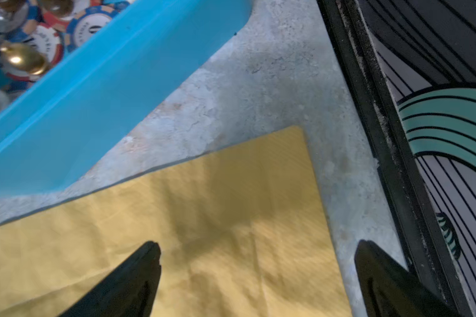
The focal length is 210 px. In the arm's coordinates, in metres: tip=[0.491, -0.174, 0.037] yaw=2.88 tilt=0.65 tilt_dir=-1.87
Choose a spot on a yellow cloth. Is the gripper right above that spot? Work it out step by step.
Yellow cloth: pixel (230, 209)
Going straight down, the gripper lands at: (252, 235)
Offset right in the picture ≈ -0.014 m
Offset up in the picture ≈ 0.014 m
Picture right, in the arm's axes = (cos(yaw), sin(yaw)) = (cos(2.88), sin(2.88)) = (-0.966, 0.259)
Picture up, in the arm's axes = (-sin(yaw), cos(yaw)) = (-0.259, -0.966)
Move = offset right × picture right + offset up × picture up = -0.014 × (-0.966, 0.259) + 0.014 × (-0.259, -0.966) = (0.010, -0.017) m
New position = tip + move = (0.491, -0.174) + (0.010, -0.017) = (0.501, -0.191) m
Distance to move = √(0.010² + (-0.017)²) = 0.01972 m
Lined up (within 0.02 m)? 0.01972 < 0.02, so yes
